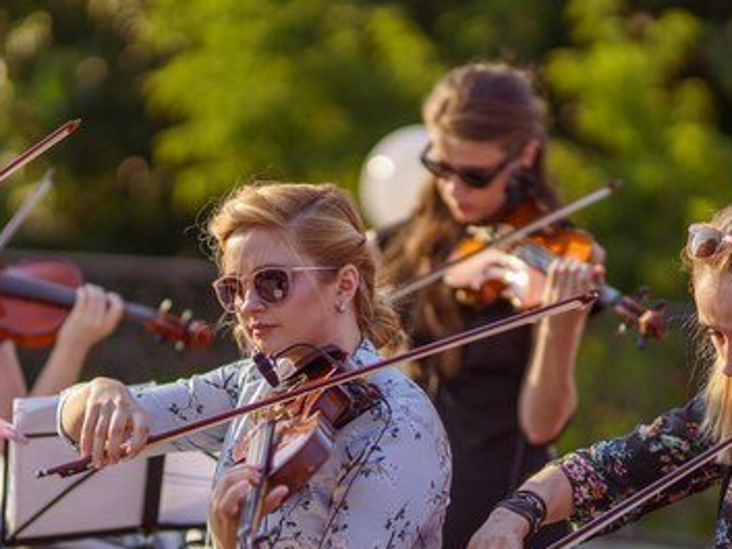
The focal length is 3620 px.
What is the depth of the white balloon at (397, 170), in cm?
1134.4
